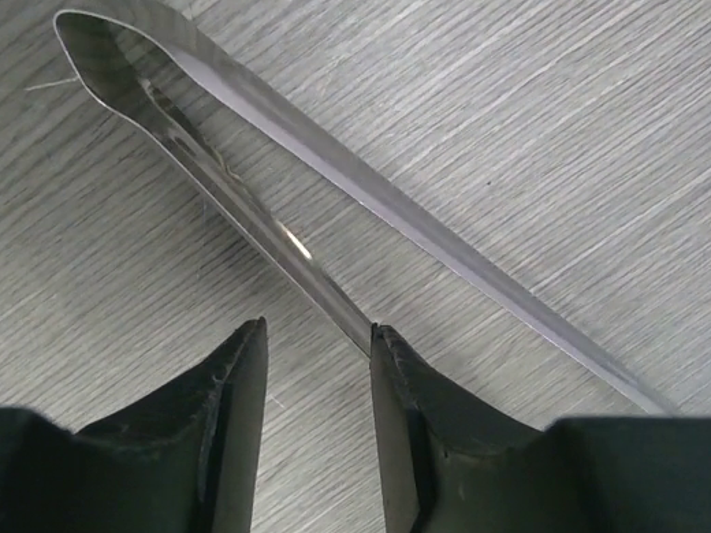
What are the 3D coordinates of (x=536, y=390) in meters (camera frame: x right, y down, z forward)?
(0.072, 0.049, 0.217)

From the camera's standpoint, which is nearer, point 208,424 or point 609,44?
point 208,424

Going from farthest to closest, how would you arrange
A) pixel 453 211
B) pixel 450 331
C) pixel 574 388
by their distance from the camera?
pixel 574 388 → pixel 450 331 → pixel 453 211

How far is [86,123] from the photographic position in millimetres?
125

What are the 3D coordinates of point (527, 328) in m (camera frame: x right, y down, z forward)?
(0.063, 0.023, 0.199)

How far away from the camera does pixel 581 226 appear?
7.28 inches

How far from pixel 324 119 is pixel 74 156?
6.4cm

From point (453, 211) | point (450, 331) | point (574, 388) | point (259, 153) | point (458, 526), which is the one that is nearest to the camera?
point (458, 526)

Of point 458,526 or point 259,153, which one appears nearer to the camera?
point 458,526

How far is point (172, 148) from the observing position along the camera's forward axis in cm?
13.4

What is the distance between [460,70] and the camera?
0.483ft

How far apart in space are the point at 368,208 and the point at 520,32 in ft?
0.207

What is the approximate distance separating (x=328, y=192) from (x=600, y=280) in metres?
0.111

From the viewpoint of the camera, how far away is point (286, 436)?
0.189 meters

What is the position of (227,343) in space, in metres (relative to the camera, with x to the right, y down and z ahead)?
(-0.029, 0.018, 0.121)

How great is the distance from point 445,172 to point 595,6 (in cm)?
6.1

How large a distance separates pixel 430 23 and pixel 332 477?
16.1cm

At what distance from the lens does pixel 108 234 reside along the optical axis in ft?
0.454

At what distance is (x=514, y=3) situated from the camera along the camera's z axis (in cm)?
14.4

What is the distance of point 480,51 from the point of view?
147 mm

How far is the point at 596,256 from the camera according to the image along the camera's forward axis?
0.634ft

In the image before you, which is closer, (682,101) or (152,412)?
(152,412)
